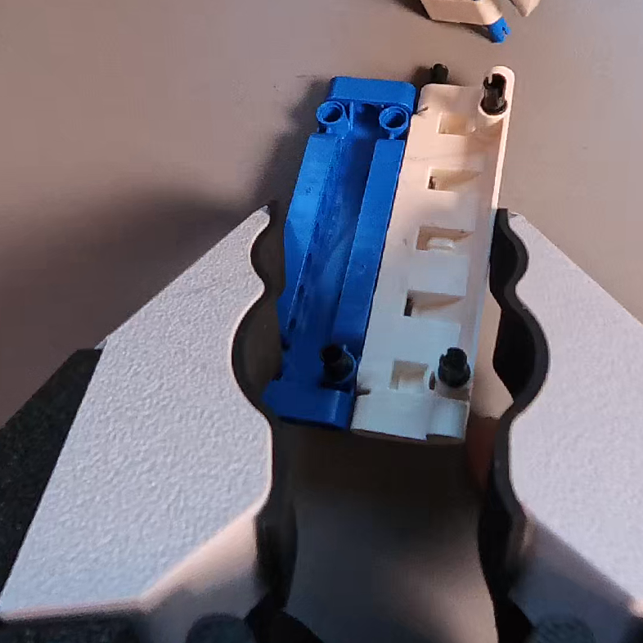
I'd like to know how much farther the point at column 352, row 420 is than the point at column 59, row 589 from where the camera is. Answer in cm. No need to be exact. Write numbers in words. Seven centimetres
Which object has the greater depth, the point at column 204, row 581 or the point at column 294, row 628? The point at column 294, row 628
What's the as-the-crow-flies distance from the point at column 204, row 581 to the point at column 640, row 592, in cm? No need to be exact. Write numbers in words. Four centimetres
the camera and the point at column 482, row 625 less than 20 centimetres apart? Yes
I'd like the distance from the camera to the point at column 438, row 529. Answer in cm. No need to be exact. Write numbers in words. Fifteen centimetres
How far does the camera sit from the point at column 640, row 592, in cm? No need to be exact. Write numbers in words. Six centimetres
